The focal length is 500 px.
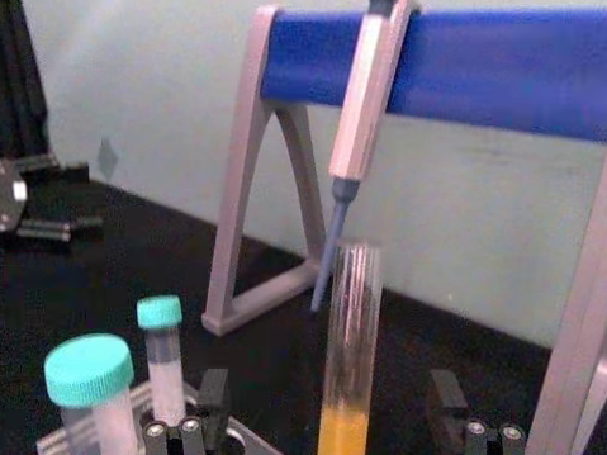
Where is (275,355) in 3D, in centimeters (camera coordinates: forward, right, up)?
(42.3, -2.4, -10.9)

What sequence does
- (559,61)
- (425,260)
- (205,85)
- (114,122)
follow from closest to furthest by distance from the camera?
1. (559,61)
2. (425,260)
3. (205,85)
4. (114,122)

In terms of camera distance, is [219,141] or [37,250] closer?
[37,250]

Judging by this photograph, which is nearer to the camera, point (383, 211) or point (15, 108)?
point (383, 211)

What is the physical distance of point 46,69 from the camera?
91.2cm

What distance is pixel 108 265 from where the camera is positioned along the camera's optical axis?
583 millimetres

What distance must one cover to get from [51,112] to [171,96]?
39.4 centimetres

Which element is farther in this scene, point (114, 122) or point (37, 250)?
point (114, 122)

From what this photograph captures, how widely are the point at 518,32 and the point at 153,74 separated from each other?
55.4 cm

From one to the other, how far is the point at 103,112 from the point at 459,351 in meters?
0.685

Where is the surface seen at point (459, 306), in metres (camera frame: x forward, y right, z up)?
(0.488, 0.153, -0.077)

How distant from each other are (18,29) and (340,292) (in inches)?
38.81

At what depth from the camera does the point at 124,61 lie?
0.745m

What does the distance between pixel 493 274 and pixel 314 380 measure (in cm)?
19.3

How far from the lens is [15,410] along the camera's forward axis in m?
0.364

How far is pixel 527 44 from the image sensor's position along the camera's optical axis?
10.86 inches

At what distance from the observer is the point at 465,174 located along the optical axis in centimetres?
44.6

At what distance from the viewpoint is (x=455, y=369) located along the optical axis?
40.6 centimetres

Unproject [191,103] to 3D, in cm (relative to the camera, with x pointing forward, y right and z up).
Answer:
(67.2, -15.0, 16.7)

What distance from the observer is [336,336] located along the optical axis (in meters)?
0.176

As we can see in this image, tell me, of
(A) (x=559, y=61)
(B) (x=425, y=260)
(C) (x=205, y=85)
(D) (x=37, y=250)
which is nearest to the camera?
(A) (x=559, y=61)

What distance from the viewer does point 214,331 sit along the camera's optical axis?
0.452 metres

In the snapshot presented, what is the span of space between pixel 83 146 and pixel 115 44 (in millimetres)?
238
